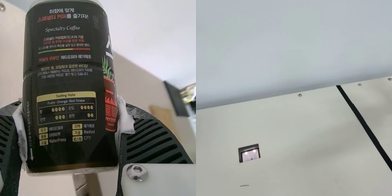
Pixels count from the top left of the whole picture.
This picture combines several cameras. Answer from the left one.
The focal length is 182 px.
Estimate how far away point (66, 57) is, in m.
0.101
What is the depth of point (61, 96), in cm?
9.6
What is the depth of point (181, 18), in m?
0.549
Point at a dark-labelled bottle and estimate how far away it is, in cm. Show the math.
Pixel: (67, 85)
Opposite edges: (23, 87), (114, 82)
Size in pixels = sqrt((114 - 23)**2 + (87 - 82)**2) = 91 px
True size ~ 5.3 cm
Depth = focal length * true size / size in pixels = 182 * 5.3 / 91 = 10.6 cm
